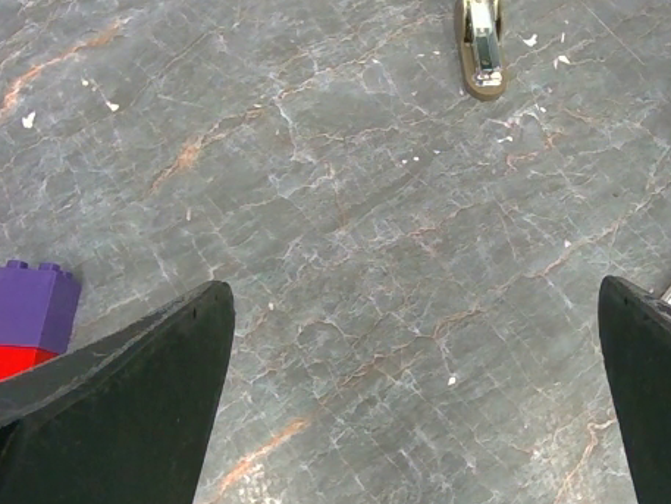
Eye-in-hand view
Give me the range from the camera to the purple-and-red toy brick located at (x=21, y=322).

Close to 0.328 m.

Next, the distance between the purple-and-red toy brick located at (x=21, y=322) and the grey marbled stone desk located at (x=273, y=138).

It's about 0.163 m.

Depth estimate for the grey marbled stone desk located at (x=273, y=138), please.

I'd estimate 0.386 m.

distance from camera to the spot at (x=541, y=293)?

About 0.355 m.

